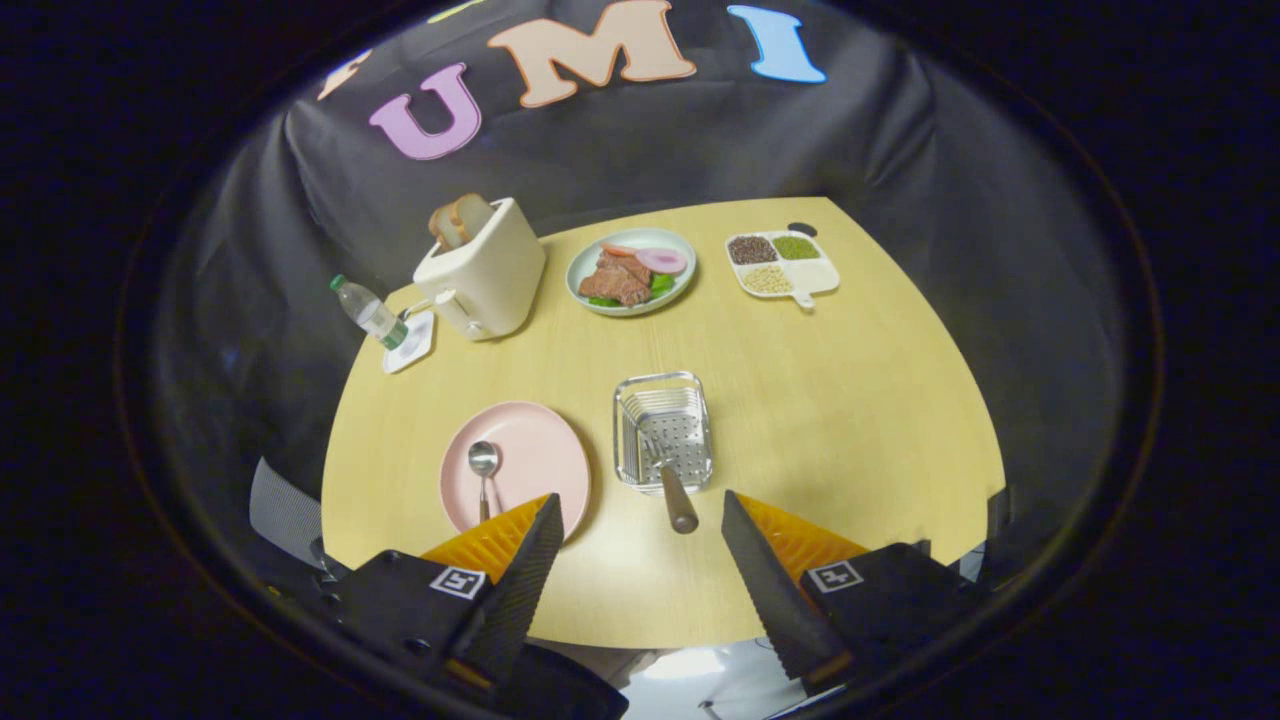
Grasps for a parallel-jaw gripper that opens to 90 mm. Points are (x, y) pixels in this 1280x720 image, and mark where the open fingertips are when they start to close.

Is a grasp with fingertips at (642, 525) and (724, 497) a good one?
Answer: Yes

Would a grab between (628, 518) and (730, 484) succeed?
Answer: Yes

